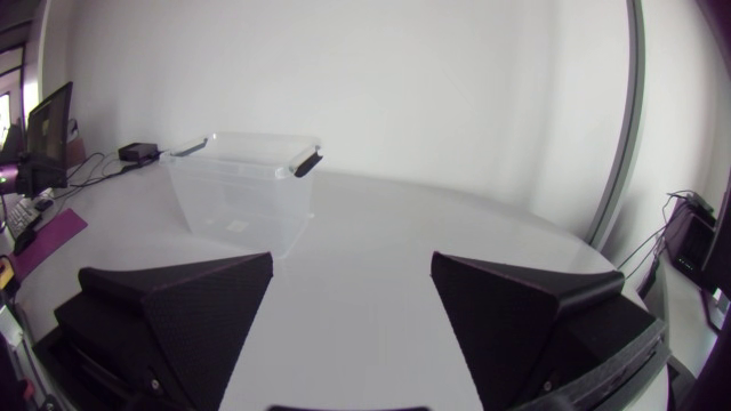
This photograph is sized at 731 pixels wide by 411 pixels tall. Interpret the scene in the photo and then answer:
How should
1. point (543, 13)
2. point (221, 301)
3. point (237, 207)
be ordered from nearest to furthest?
point (221, 301), point (237, 207), point (543, 13)

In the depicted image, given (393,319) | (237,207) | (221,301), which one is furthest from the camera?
(237,207)

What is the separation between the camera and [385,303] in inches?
14.19

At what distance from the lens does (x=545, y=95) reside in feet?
1.903

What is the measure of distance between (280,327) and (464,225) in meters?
0.455

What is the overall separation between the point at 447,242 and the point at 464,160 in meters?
0.326

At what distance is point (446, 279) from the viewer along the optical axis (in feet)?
0.290

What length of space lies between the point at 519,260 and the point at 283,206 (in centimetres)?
46.9

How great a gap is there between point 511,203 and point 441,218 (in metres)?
0.336

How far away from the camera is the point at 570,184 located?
25.94 inches

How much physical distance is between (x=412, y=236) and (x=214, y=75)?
2.804 ft

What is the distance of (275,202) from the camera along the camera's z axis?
376mm

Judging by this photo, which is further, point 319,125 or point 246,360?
point 319,125

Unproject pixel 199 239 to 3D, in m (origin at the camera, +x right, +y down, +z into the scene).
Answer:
(-0.317, 0.095, 0.455)

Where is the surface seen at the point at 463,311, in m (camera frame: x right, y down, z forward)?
(0.036, 0.039, 0.075)

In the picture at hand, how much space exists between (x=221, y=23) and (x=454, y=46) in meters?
0.778

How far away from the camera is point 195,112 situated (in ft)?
2.809

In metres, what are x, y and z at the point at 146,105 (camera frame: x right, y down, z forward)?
(-1.001, -0.418, 0.899)

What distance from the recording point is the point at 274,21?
662 millimetres

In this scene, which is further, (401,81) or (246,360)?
(401,81)

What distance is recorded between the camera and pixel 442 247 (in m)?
0.493

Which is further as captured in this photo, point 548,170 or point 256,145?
point 548,170

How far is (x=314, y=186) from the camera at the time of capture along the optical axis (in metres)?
0.720
